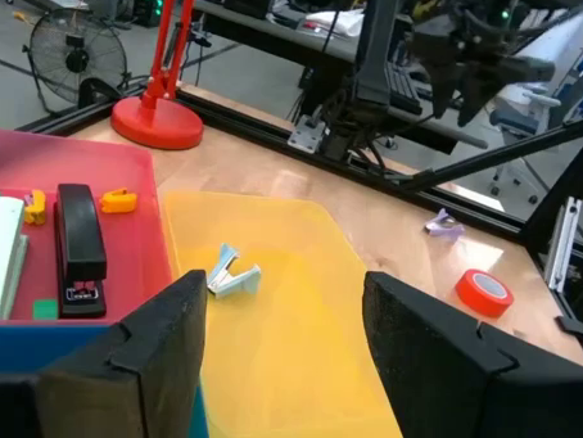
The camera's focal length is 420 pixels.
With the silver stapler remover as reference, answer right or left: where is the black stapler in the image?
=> left
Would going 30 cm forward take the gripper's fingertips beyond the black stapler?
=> yes
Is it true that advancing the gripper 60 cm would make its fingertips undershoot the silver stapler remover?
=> no
